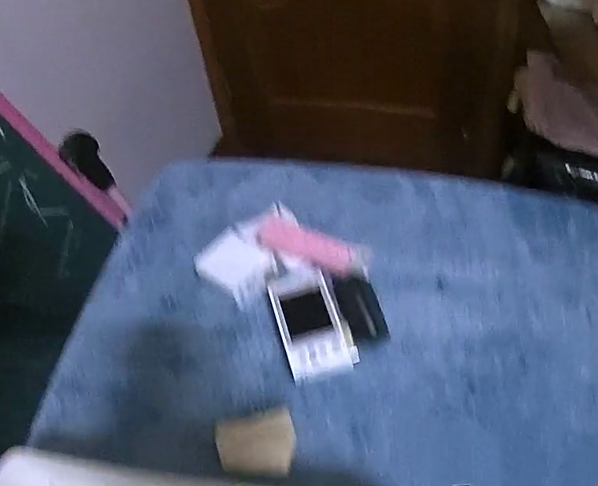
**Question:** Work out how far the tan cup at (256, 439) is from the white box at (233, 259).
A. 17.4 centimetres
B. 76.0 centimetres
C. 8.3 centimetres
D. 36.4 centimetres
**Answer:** A

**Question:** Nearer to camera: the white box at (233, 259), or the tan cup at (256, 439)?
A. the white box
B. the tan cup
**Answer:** B

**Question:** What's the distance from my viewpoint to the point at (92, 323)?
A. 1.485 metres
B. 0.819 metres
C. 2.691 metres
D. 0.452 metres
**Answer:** D

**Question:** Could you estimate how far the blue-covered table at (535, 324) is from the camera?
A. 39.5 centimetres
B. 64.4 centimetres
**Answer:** A

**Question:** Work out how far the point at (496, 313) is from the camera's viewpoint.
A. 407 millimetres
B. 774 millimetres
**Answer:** A

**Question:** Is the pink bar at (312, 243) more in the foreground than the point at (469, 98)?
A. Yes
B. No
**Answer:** A

